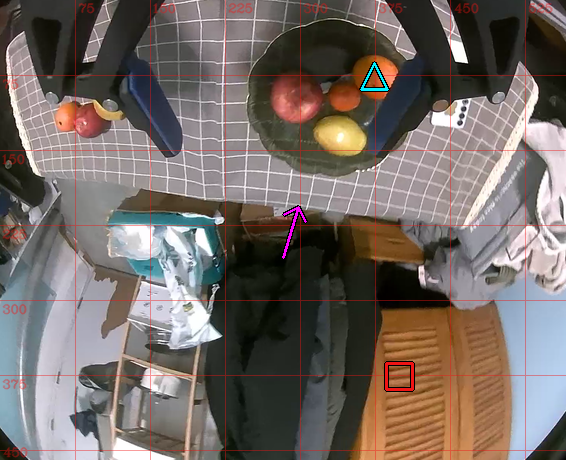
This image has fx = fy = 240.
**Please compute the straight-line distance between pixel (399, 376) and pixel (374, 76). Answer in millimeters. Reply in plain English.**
About 761 mm, straight-line.

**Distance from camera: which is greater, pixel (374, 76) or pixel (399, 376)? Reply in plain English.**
That's pixel (399, 376).

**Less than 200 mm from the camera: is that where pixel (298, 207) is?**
no

